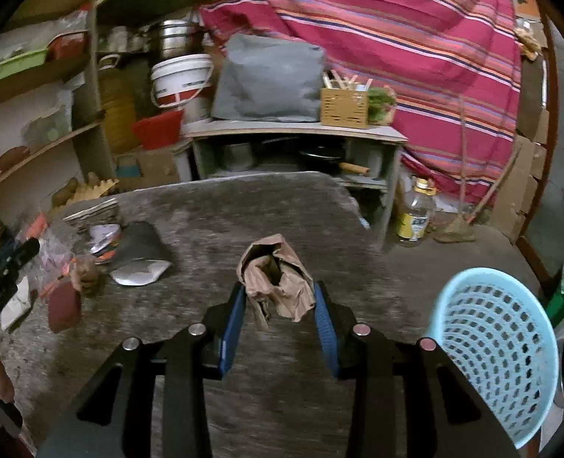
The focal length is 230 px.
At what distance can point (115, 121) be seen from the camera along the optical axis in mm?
688

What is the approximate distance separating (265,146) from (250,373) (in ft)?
2.945

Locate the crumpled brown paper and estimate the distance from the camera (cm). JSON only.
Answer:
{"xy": [275, 276], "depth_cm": 12.1}

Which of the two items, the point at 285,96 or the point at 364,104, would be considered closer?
the point at 364,104

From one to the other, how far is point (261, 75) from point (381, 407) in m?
0.870

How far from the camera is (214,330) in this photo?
7.7cm

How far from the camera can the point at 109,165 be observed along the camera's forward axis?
69.6 cm

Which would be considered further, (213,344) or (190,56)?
(190,56)

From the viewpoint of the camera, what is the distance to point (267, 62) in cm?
64.4

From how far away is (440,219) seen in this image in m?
1.110

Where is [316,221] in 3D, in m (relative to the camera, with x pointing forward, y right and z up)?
(0.330, 0.050, 0.012)

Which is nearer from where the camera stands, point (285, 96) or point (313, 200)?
point (313, 200)

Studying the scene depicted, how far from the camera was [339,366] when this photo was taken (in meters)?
0.063

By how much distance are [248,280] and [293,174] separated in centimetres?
37.7

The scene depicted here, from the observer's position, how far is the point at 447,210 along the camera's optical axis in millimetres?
1121

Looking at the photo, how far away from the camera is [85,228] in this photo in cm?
25.0

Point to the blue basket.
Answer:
(495, 339)

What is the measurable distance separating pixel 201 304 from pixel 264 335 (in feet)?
0.254

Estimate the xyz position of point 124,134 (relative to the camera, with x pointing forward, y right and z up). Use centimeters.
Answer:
(76.1, -69.0, 41.5)
